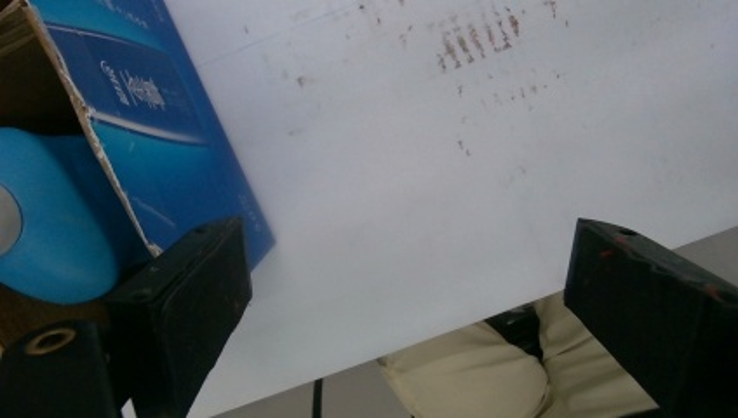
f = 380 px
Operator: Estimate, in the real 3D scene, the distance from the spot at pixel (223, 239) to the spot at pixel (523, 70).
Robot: ~30.4 centimeters
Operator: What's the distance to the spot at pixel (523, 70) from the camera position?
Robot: ~31.2 centimeters
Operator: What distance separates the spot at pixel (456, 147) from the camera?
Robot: ~32.1 centimeters
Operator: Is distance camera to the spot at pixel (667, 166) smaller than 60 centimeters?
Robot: yes
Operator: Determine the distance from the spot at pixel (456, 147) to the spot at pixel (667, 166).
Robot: ~19.3 centimeters
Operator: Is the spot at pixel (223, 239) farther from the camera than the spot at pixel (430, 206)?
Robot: no
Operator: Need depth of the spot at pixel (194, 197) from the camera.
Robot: ~21.3 centimeters
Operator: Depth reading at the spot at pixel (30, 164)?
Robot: ~14.7 centimeters
